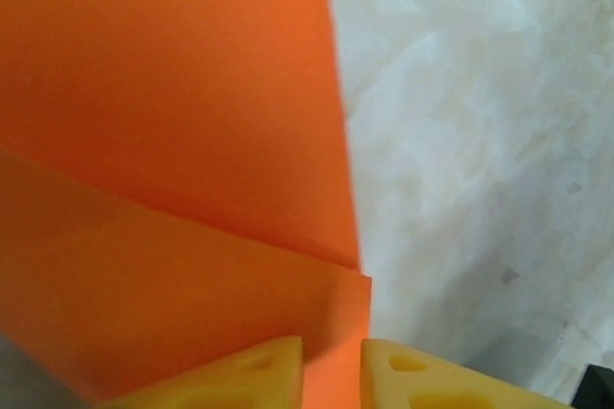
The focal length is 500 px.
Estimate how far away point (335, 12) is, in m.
0.10
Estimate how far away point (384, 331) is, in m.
0.13
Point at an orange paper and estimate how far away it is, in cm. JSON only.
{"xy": [177, 88], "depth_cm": 7.6}
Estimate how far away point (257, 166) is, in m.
0.09
